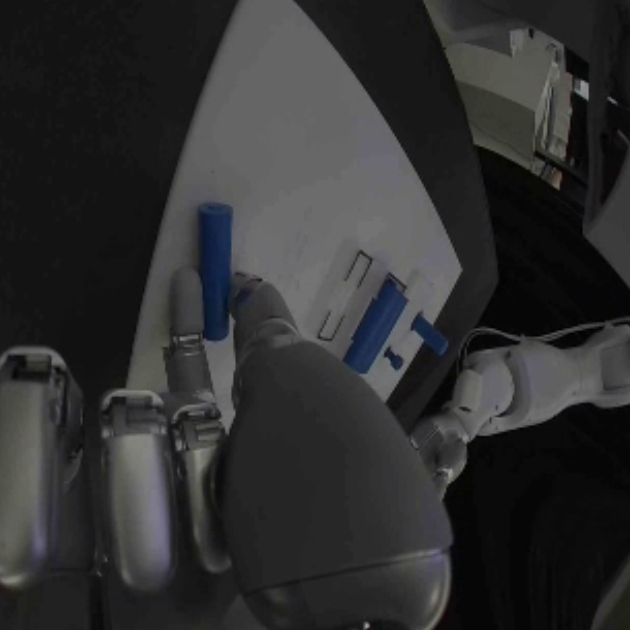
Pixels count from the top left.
Between the point at column 290, row 277 and the point at column 96, row 393, the object deeper in the scene is the point at column 290, row 277.
From the lens, the point at column 449, row 168 is about 24.9 cm away.
For the point at column 197, row 135 versus the point at column 366, row 143, closer to the camera is the point at column 197, row 135.
The depth of the point at column 83, row 228 is 8.1 cm.
The direct distance between the point at column 197, row 135 and the point at column 96, row 393 works out to 11.3 cm.
The point at column 360, row 362 appears at a camera distance of 21.8 cm.
